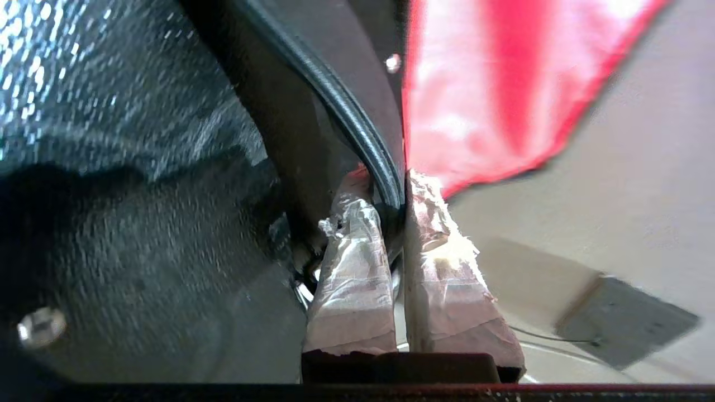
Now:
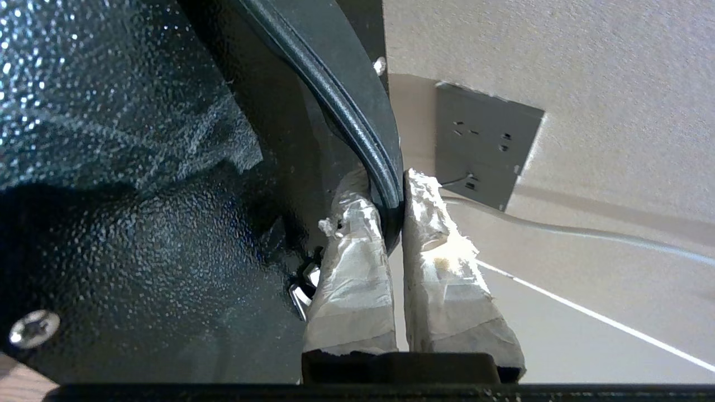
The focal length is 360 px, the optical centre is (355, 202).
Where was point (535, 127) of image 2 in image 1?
[698, 318]
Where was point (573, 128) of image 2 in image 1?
out of view
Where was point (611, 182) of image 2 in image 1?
out of view
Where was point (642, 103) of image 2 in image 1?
out of view
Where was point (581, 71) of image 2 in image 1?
out of view
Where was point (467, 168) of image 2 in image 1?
[611, 328]
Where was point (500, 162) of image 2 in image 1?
[648, 332]
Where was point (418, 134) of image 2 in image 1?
[573, 293]
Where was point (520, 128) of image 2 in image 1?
[682, 315]
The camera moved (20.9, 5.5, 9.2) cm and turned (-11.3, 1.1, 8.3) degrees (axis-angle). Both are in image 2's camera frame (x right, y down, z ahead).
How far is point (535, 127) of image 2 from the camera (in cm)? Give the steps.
Same point in image 1: (698, 318)
Lens distortion: too large to triangulate
Estimated depth ≈ 28.6 cm
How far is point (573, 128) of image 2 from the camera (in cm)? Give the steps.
Same point in image 1: out of view, so can't triangulate
Estimated depth ≈ 27.0 cm
